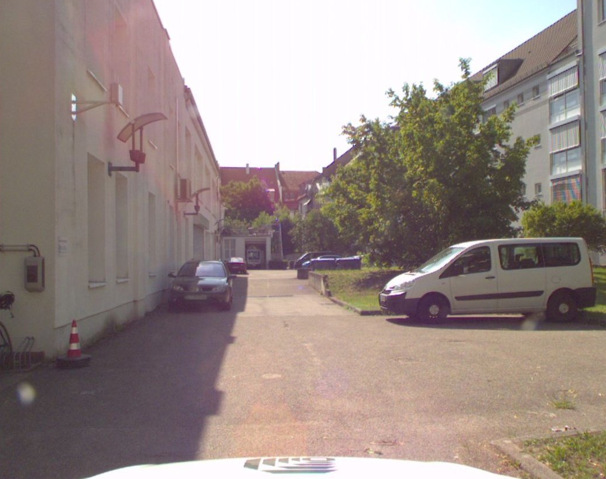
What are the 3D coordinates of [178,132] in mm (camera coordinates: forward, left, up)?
(22272, 5037, 4185)

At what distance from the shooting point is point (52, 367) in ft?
24.5

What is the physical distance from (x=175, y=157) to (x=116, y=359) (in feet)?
44.9

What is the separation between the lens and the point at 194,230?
28145 millimetres

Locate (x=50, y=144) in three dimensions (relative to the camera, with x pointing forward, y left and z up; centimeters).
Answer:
(789, 364, 133)

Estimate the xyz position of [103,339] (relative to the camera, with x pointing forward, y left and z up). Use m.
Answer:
(9.93, 3.62, -1.77)

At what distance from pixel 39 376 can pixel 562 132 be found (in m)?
33.7

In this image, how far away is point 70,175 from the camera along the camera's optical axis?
8.55 meters

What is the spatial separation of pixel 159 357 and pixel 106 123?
5.06 metres

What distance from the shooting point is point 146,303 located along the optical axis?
14.3 meters

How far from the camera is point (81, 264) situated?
907 centimetres

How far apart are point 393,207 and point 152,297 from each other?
29.9 ft

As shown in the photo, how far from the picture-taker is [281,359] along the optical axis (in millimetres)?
7996

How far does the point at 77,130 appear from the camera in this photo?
8.92 metres

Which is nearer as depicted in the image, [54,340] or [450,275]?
[54,340]

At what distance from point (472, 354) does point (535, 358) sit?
2.76 feet

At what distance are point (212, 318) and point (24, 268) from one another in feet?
19.9

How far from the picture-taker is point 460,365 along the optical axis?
737cm

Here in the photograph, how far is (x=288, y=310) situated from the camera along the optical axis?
15.8 metres

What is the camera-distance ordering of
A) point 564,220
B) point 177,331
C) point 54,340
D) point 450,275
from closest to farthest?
point 54,340, point 177,331, point 450,275, point 564,220

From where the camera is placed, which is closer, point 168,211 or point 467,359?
point 467,359

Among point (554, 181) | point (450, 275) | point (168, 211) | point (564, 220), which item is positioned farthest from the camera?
point (554, 181)

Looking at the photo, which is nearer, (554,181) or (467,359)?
(467,359)
